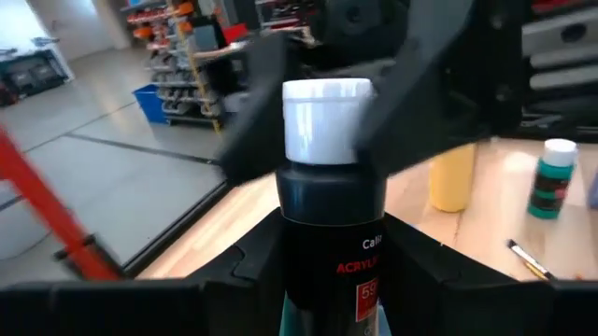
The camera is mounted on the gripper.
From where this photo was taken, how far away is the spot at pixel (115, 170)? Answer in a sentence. From the viewpoint of this photo, the spot at pixel (115, 170) is 280 centimeters away.
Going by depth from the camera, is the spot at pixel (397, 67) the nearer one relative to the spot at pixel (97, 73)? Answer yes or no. Yes
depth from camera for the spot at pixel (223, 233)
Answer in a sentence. The spot at pixel (223, 233) appears at a camera distance of 48 centimeters.
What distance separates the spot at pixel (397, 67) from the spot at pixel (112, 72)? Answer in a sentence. In the real scene, the spot at pixel (397, 67) and the spot at pixel (112, 72) are separated by 603 centimeters, point to point.
